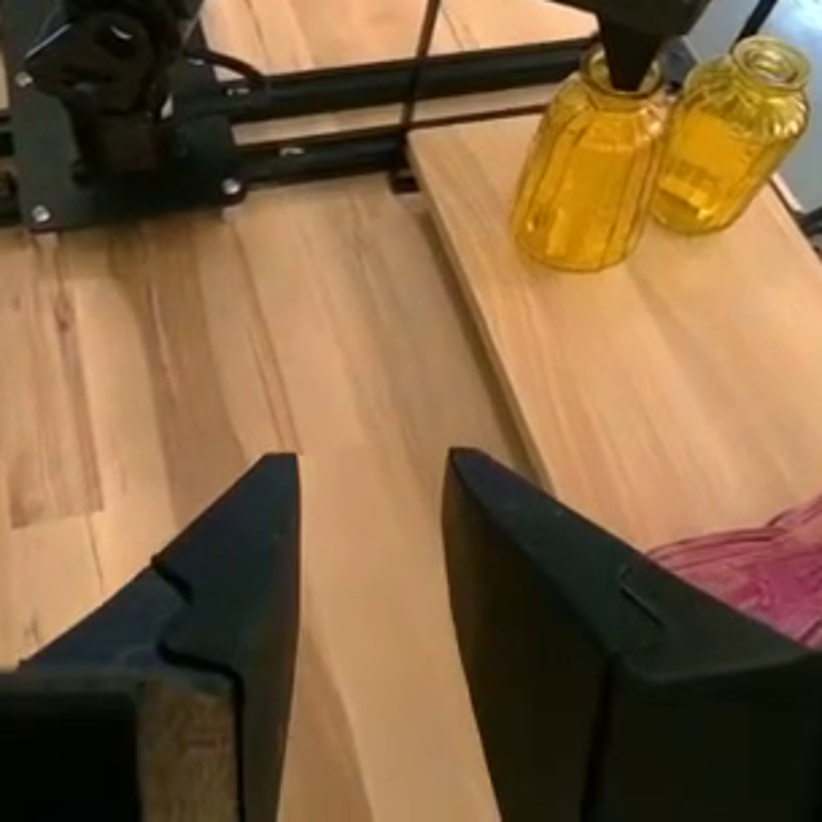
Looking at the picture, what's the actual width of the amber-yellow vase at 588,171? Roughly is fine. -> 6 cm
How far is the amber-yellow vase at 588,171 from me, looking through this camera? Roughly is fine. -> 40 cm
